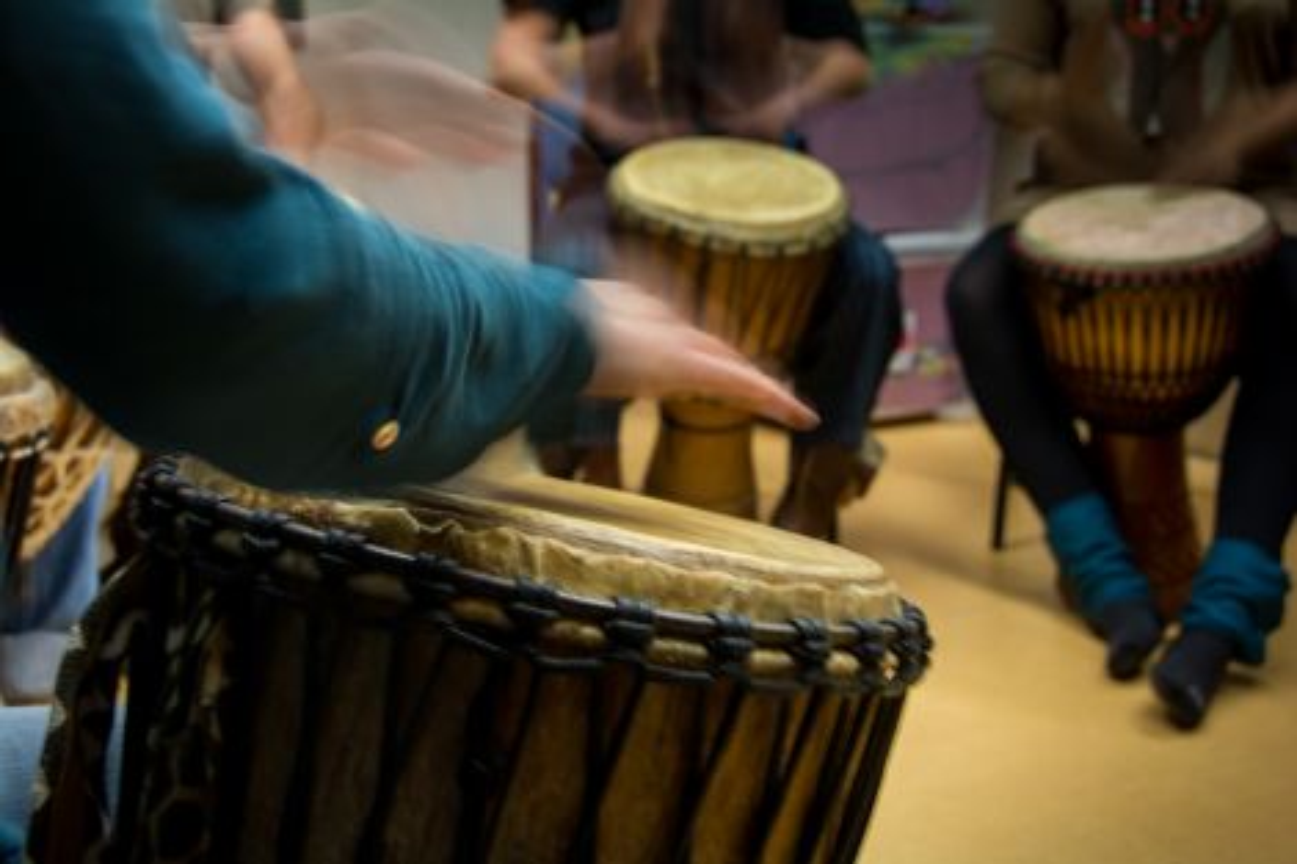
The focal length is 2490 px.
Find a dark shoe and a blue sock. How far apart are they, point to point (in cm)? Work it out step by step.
Dark shoe: at (820, 489), depth ≈ 366.2 cm
Blue sock: at (1094, 556), depth ≈ 332.9 cm
Offset across the image ≈ 35.1 cm
Depth offset = 366.2 - 332.9 = 33.3 cm
Straight-line distance = √(offset across the image² + depth offset²) = √(35.1² + 33.3²) = 48.4 cm
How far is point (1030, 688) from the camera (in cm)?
318.5
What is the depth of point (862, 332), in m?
3.586
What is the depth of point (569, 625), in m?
1.882
